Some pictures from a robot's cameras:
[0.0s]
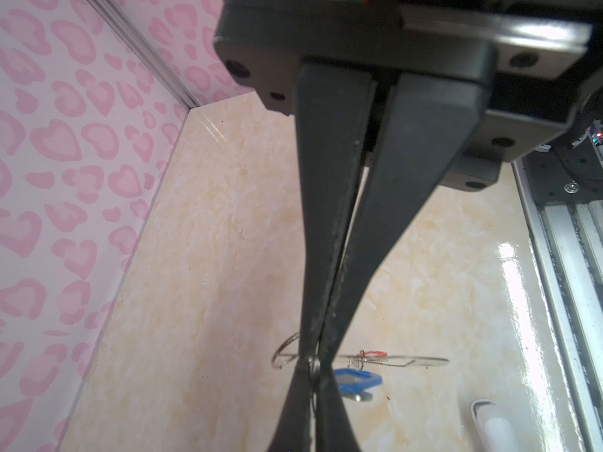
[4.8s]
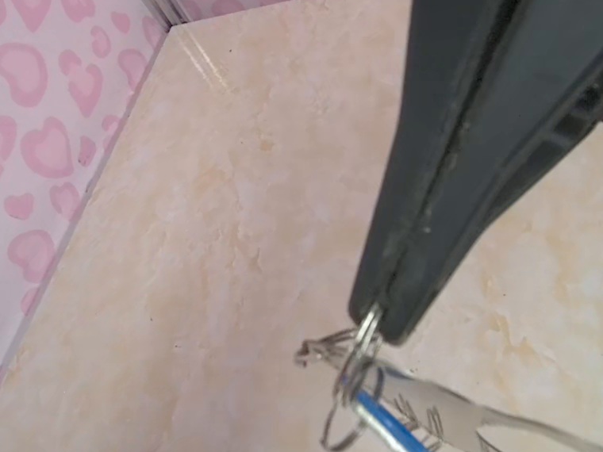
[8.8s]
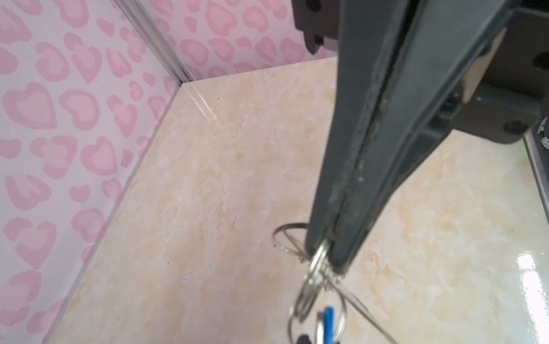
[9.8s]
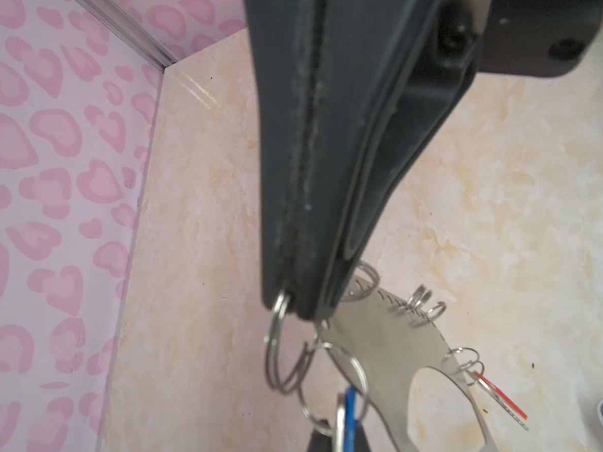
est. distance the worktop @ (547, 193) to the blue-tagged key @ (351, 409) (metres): 0.327
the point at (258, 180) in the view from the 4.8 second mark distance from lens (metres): 0.572
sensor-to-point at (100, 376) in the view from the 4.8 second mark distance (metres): 0.525
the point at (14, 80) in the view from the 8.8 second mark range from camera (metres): 0.536
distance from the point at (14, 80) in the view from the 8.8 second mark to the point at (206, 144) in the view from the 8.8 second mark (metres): 0.300
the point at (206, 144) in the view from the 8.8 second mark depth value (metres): 0.636
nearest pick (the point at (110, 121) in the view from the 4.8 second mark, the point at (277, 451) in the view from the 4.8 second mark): point at (277, 451) in the view from the 4.8 second mark
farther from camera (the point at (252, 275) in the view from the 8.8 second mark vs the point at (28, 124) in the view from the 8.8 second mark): point at (28, 124) in the view from the 8.8 second mark
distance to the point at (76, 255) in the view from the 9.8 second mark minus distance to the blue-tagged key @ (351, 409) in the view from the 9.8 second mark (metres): 0.488
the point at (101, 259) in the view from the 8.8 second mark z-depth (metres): 0.568
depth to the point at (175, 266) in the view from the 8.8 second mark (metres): 0.493
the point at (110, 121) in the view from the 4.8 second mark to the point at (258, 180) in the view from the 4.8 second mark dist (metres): 0.304
